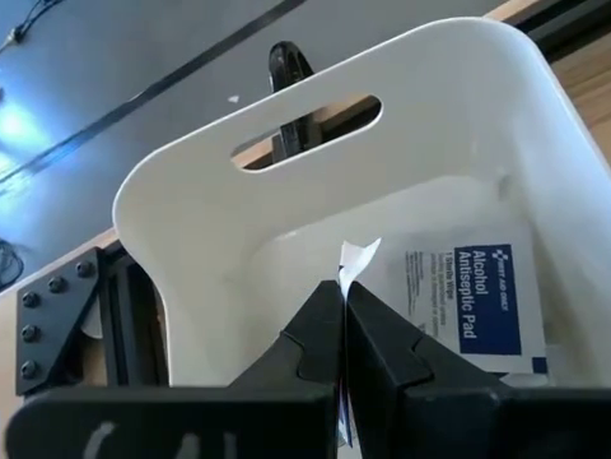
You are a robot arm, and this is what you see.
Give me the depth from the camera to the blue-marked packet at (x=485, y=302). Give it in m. 0.145 metres.
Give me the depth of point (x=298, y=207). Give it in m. 0.186 metres.
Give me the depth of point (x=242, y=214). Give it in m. 0.182 metres.
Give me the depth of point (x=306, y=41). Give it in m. 1.500 metres.
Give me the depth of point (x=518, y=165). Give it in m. 0.146 metres.
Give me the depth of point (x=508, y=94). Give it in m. 0.124 metres.
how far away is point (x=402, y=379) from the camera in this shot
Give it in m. 0.061 metres.
